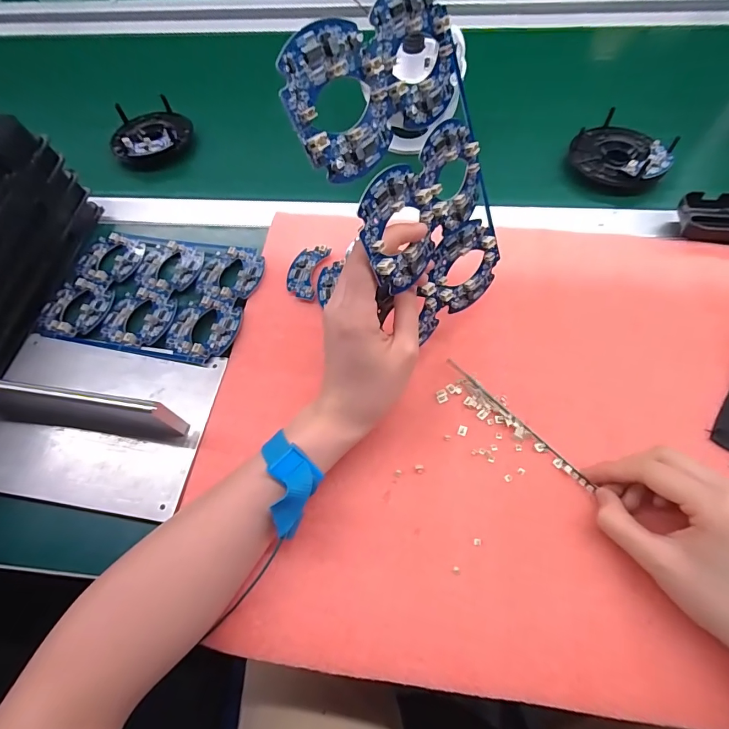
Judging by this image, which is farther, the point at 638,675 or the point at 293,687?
the point at 293,687

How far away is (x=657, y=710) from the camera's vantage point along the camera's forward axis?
23.4cm

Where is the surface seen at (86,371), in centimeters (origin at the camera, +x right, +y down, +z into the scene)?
(-24.4, 0.6, 35.1)

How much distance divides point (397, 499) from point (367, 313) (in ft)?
0.470

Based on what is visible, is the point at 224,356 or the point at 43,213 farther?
the point at 43,213

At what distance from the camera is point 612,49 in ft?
4.379

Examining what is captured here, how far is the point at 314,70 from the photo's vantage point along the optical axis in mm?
186

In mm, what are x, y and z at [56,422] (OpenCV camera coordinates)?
(-260, 49, 338)

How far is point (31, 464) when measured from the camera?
320 mm

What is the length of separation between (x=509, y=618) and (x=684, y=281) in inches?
13.43

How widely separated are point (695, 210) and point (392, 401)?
0.378 metres

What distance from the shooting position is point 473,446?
0.307m

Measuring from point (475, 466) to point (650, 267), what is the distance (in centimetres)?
27.4

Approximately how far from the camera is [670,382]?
0.333 metres

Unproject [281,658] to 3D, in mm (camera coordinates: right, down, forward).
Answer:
(-54, 190, 258)

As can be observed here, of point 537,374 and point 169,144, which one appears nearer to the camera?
point 537,374

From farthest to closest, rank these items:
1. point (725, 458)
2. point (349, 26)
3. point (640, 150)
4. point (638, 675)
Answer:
point (640, 150), point (725, 458), point (638, 675), point (349, 26)

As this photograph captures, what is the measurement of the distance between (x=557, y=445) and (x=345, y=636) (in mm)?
202

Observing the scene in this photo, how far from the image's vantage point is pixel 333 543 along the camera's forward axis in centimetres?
28.0

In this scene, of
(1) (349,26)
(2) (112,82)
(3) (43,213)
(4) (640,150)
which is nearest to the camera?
(1) (349,26)

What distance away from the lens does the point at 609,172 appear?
437 millimetres

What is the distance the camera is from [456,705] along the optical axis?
0.497 m

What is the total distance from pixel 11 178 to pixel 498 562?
52.0 cm
